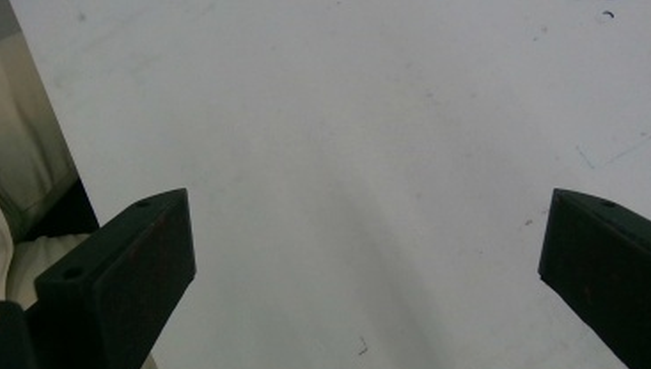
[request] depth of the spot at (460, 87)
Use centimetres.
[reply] 21.6 centimetres
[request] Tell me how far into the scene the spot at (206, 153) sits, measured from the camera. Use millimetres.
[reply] 225 millimetres
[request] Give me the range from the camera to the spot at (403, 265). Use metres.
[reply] 0.199 metres
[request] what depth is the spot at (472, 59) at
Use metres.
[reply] 0.219 metres
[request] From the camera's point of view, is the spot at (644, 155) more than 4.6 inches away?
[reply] Yes
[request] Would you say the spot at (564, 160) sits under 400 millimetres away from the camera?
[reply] Yes
